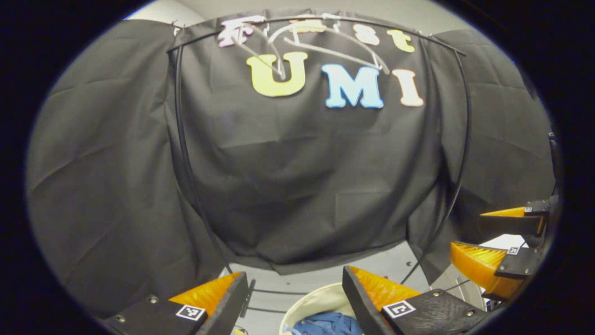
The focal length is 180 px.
(1) What depth does the camera see point [358, 201] at?
Solution: About 34.6 inches
(2) distance camera point [421, 232]
Solution: About 32.7 inches
(3) Would you say point [184, 232] lies more than 20 inches from where the camera is? Yes or no?
Solution: Yes
(4) What's the distance to point [396, 206] from the camera position?
Solution: About 35.0 inches
(5) Between point [184, 232] and point [396, 206], what's the distance?
Solution: About 47.1 inches
